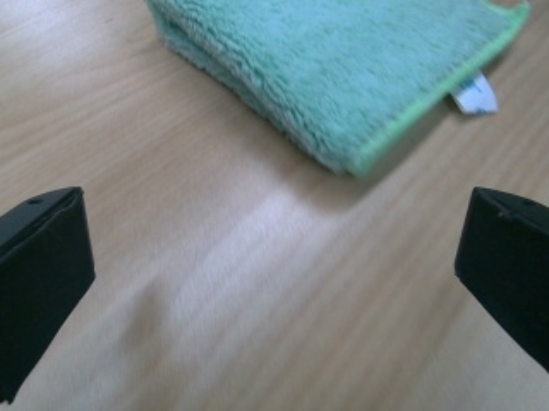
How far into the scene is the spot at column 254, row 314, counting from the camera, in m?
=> 0.122 metres.
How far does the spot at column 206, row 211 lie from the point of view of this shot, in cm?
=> 13.7 centimetres.
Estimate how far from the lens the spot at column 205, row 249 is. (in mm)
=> 131 millimetres.
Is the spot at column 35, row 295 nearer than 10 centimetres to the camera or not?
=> Yes.
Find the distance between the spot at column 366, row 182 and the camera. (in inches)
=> 5.8 inches.
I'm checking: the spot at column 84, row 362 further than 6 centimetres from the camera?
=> Yes.
